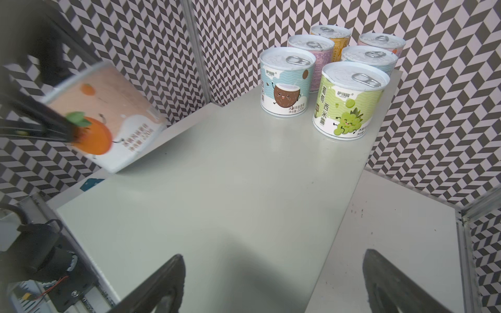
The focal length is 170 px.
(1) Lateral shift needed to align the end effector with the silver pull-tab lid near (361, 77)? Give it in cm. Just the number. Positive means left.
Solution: -11
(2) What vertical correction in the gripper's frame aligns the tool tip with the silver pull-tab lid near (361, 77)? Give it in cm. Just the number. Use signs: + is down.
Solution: -8
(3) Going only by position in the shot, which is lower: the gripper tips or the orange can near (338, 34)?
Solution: the gripper tips
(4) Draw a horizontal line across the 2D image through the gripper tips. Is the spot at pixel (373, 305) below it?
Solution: yes
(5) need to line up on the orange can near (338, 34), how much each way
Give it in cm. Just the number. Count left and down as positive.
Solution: -14, -14
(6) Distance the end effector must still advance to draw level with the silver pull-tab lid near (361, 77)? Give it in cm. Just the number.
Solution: 15
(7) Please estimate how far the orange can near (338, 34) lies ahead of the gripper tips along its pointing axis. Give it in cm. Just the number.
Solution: 30
